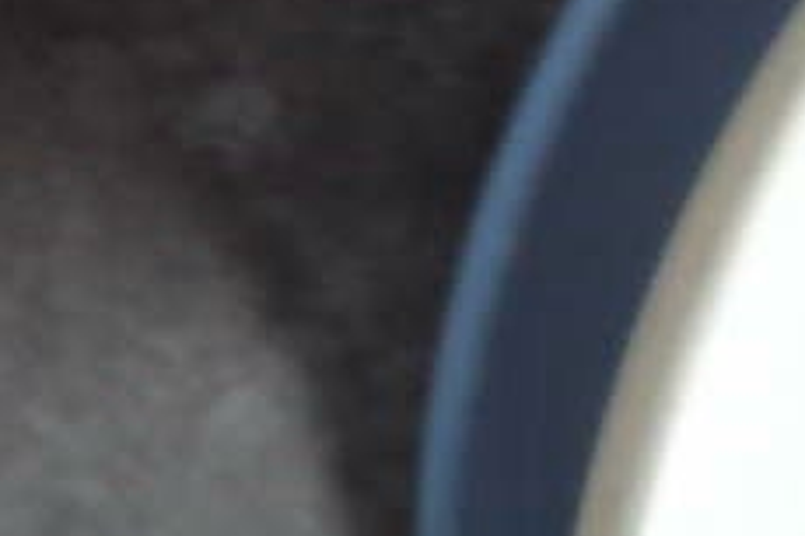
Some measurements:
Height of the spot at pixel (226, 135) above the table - 0 inches
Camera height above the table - 6 inches
